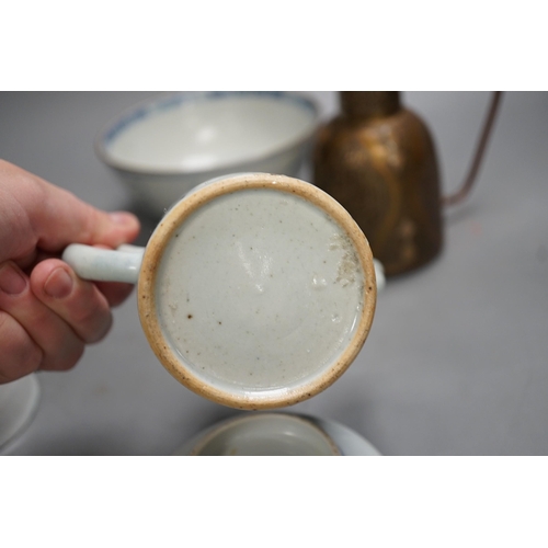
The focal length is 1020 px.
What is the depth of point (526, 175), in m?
0.689
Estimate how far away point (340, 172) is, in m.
0.588
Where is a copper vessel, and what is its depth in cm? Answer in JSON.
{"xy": [384, 177], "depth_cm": 58.1}
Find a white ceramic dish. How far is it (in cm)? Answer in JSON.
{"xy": [205, 140], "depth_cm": 74.9}
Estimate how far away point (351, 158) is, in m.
0.583
